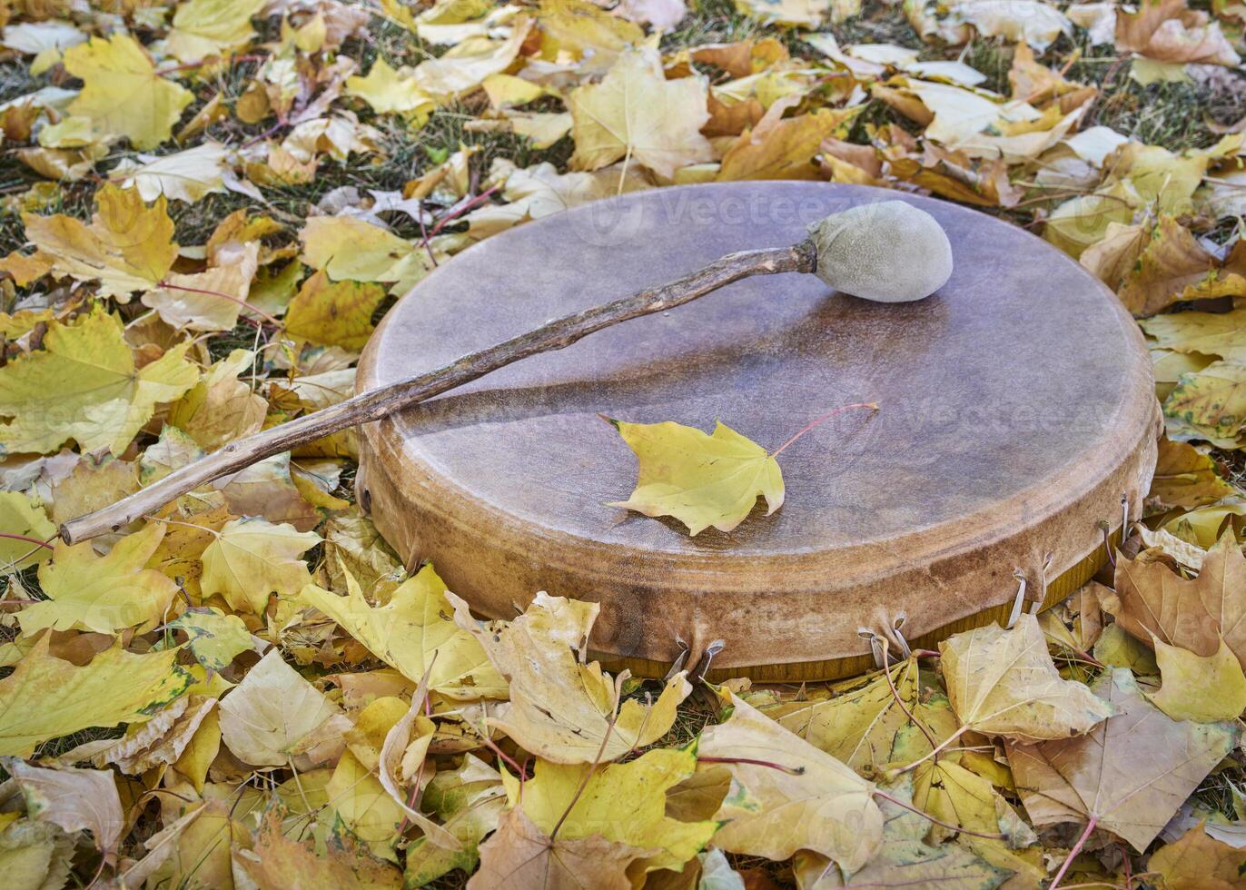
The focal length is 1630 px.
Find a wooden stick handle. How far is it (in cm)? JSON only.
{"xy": [435, 385], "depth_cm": 80.3}
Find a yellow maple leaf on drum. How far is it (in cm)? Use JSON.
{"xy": [699, 474], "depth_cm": 74.1}
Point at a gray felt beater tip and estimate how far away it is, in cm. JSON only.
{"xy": [883, 252], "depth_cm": 83.3}
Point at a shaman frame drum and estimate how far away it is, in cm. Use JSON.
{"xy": [767, 363], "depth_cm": 82.3}
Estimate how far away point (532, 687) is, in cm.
71.3
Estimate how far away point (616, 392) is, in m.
0.810
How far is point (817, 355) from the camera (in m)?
0.824
